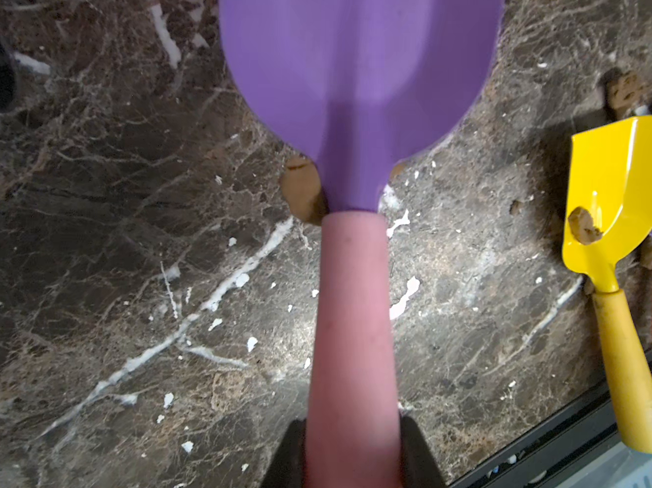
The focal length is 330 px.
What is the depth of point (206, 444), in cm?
19.8
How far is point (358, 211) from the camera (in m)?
0.080
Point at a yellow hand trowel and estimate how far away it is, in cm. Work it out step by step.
Pixel: (621, 153)
Opposite edges: (615, 415), (616, 122)
Size in pixels = sqrt((616 - 615)**2 + (415 - 122)**2) = 293 px
Physical size ~ 18.2 cm
Depth = focal length * physical size / size in pixels = 330 * 18.2 / 293 = 20.5 cm
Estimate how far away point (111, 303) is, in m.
0.174
